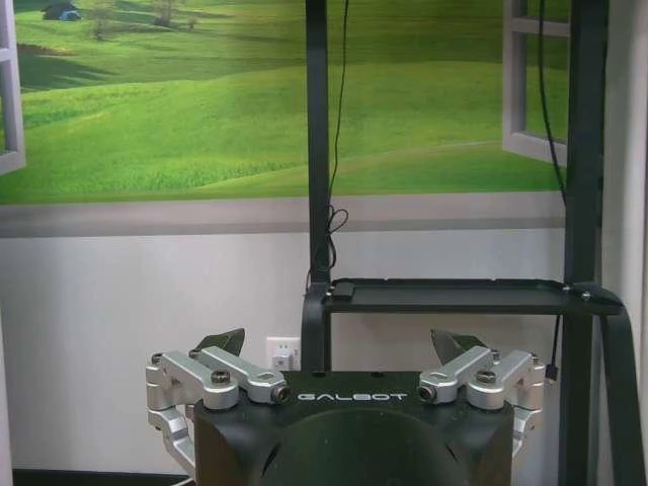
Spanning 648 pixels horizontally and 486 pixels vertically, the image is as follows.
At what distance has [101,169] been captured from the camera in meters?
0.969

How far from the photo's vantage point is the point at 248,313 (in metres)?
0.970

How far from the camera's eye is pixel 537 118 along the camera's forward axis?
879 millimetres

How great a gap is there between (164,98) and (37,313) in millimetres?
641

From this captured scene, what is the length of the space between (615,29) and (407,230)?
56.2cm

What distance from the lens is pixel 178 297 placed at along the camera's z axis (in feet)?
3.220

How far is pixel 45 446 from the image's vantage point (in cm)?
104.7

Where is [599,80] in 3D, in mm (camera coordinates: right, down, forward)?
(520, -307, 727)

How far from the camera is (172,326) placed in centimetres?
98.9

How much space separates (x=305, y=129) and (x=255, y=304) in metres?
0.435

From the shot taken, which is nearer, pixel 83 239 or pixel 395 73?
pixel 395 73

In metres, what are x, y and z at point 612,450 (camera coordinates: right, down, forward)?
(0.476, 0.333, 0.640)

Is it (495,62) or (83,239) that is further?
(83,239)

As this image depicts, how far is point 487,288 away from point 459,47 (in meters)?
0.539

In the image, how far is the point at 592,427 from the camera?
31.58 inches

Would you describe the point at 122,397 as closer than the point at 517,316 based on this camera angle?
No

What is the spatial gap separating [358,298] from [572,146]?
20.12 inches

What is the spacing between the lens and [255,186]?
3.091 feet

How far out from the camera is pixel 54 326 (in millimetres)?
1015

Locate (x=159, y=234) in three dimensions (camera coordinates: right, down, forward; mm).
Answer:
(-393, -28, 971)

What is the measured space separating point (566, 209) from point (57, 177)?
1.166 m
